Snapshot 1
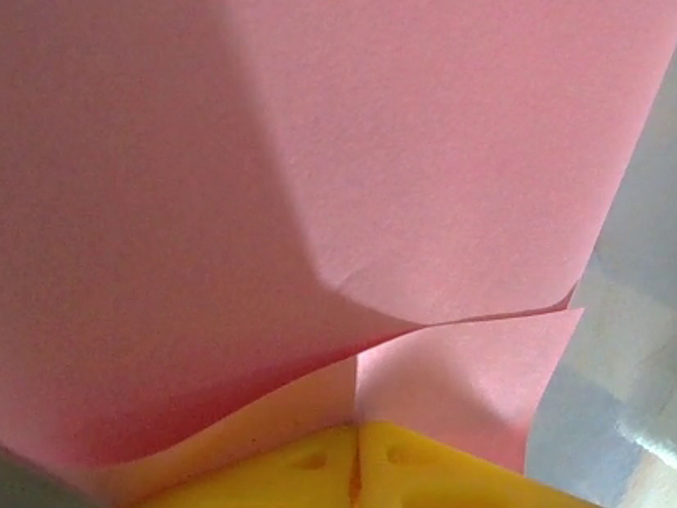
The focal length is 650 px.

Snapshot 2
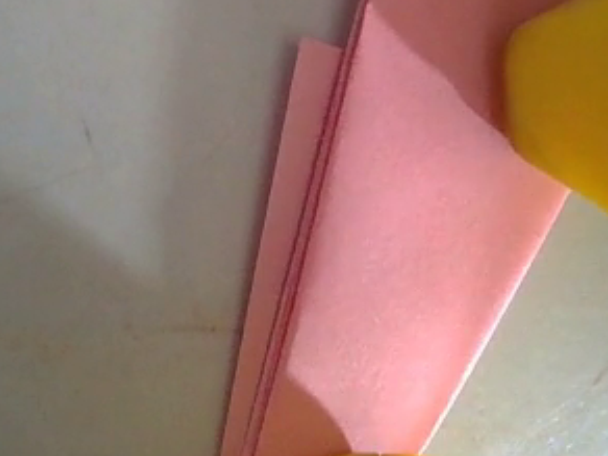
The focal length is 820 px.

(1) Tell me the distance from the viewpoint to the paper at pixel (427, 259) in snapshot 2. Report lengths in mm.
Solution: 95 millimetres
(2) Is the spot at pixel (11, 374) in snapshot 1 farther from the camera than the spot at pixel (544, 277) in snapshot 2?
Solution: no
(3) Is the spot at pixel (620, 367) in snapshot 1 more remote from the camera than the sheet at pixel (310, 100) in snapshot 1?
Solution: yes
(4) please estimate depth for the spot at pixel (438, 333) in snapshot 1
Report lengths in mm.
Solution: 95 millimetres
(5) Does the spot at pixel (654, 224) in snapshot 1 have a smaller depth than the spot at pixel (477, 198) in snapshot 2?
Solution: no
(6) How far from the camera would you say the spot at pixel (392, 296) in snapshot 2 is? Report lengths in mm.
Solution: 94 millimetres
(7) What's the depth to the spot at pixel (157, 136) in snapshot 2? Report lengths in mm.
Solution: 76 millimetres
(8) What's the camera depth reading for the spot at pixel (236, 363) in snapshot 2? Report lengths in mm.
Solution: 85 millimetres
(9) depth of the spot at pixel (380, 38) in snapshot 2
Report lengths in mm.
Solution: 86 millimetres
